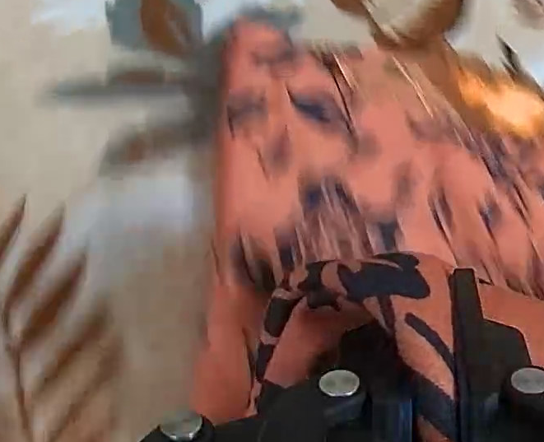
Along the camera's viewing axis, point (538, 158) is 0.338 m out.
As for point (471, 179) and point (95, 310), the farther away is point (471, 179).
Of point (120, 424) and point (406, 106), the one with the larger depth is point (406, 106).
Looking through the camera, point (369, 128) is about 0.273 m away.
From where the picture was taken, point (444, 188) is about 0.282 m away.
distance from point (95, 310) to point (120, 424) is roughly 0.049 m
